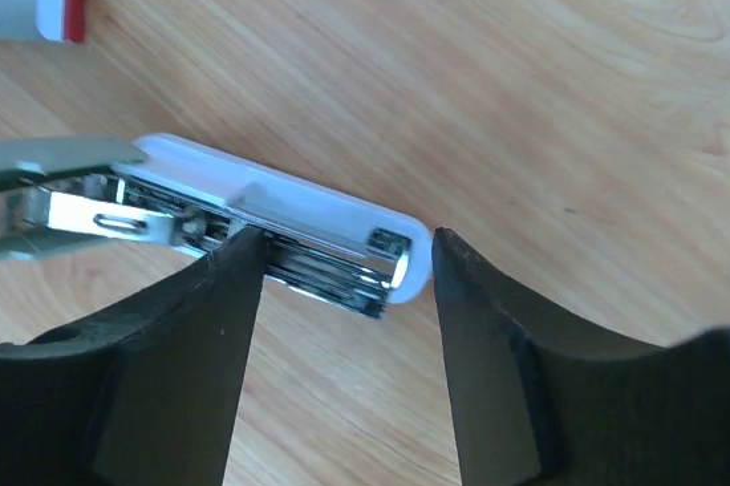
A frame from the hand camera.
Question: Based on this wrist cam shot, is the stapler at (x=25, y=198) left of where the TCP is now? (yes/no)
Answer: yes

